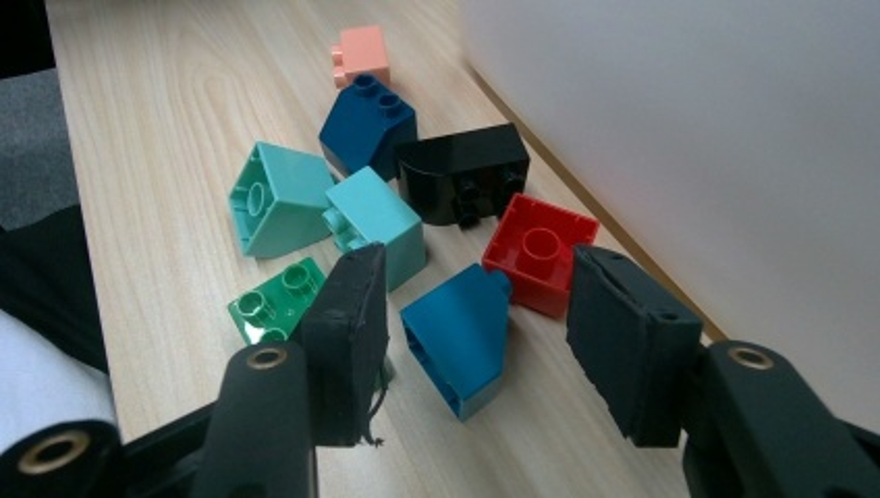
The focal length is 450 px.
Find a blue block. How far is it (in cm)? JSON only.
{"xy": [457, 316], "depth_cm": 12.9}
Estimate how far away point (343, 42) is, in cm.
20.0
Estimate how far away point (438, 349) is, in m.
0.125
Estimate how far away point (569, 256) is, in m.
0.159
